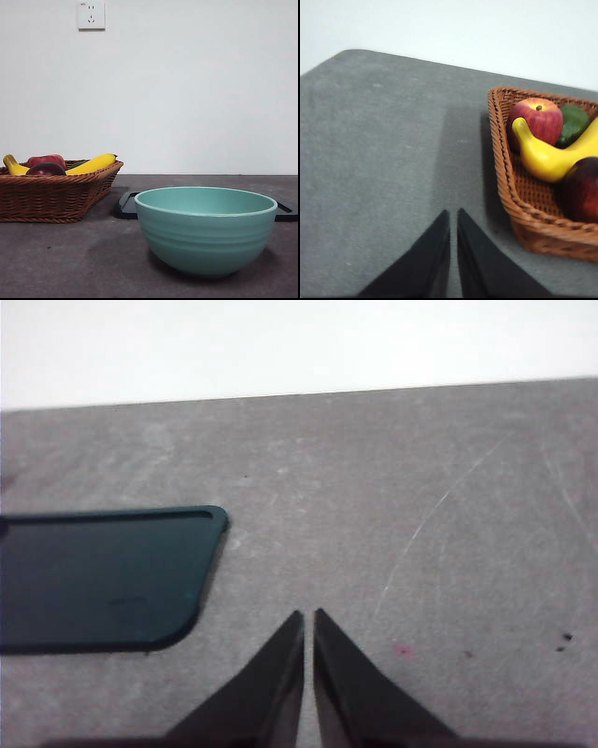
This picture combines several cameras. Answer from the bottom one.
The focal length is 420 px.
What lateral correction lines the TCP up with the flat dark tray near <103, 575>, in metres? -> left 0.16 metres
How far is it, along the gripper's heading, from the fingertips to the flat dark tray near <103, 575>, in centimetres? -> 19 centimetres
